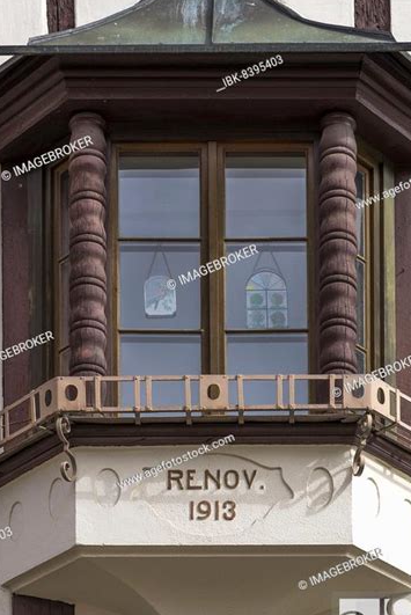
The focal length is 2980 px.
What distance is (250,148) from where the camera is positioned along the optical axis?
53.2 feet

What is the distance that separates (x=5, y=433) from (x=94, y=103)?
184cm

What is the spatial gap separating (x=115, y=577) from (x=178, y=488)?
24.0 inches

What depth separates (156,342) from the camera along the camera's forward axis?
16.0 metres

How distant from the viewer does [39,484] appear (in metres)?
15.8

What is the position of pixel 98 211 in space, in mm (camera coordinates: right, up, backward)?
(-565, 510, -15801)

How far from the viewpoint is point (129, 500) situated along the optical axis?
1545 cm

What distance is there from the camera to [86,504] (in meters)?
15.5

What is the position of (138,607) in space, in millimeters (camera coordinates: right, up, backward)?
(-356, -1589, -15797)

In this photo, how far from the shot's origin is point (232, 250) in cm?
1608

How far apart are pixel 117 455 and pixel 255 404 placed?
766 mm

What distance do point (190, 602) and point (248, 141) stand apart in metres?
2.53

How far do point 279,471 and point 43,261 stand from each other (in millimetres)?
1915

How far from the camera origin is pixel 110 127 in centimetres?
1618

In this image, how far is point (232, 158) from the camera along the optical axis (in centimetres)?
1622

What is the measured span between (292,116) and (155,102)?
2.47 feet

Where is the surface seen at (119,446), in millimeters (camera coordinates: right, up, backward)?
(-445, -721, -15466)

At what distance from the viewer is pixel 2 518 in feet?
52.6
